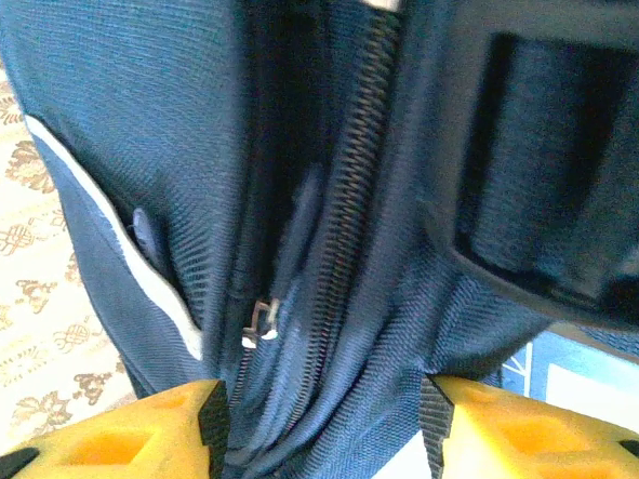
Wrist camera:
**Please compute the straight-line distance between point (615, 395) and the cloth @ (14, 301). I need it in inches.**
approx 23.5 in

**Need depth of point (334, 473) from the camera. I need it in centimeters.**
Estimated at 10.4 cm.

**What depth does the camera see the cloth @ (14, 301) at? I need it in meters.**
The depth is 0.506 m.

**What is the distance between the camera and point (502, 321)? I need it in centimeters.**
Depth: 7.8 cm.

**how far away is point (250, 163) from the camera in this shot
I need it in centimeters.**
Depth: 7.9 cm.

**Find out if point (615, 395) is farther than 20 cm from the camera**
no

